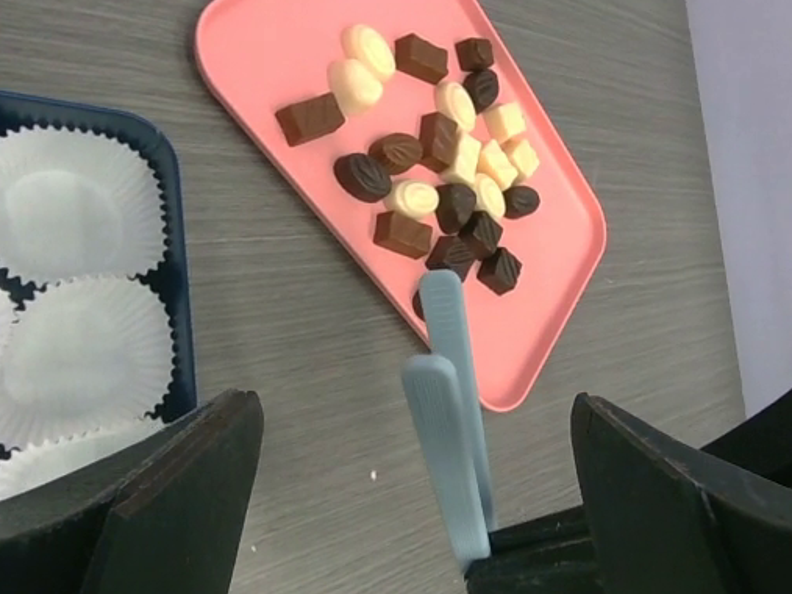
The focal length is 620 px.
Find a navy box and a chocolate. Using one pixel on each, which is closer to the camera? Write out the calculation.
Navy box: at (177, 266), depth ≈ 25.0 cm
Chocolate: at (435, 157), depth ≈ 39.0 cm
Compare the depths: 25.0 < 39.0
Answer: navy box
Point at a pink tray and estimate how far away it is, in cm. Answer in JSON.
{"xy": [271, 32], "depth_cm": 33.8}
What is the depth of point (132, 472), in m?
0.091
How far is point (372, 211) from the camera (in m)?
0.372
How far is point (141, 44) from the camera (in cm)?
29.4
